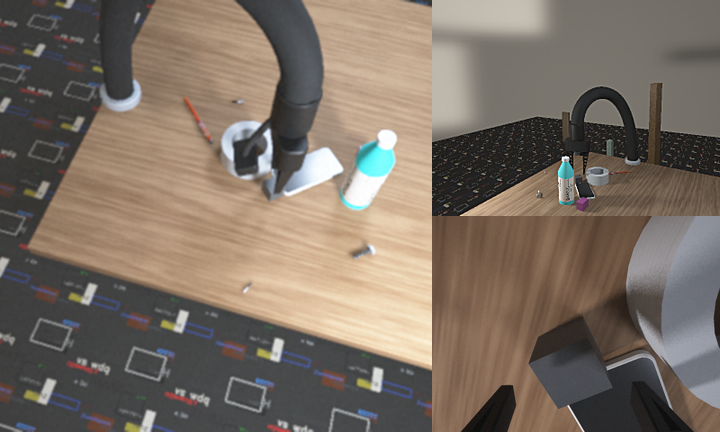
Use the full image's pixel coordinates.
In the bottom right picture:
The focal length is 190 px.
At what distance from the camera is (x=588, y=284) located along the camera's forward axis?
11.7 cm

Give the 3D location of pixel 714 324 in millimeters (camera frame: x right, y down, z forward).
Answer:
(90, 0, 129)

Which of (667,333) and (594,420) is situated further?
(594,420)

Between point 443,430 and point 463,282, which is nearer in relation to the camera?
point 463,282

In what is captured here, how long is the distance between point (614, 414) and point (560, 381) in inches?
2.60

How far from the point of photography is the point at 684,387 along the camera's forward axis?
146 millimetres

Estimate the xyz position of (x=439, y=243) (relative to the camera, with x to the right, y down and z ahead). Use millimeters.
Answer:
(-77, -45, 106)

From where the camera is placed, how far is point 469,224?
0.103 meters

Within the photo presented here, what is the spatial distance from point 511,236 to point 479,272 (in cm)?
2.9

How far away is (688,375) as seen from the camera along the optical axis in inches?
3.31

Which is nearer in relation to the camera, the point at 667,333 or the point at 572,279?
the point at 667,333

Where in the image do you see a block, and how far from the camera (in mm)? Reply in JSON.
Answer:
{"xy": [570, 364], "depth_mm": 98}

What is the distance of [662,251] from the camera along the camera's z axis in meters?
0.076

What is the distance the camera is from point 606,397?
0.449 feet

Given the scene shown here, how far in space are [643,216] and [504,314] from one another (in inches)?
3.87

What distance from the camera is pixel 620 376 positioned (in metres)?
0.131

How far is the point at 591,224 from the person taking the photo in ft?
0.346

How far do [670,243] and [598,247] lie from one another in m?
0.046
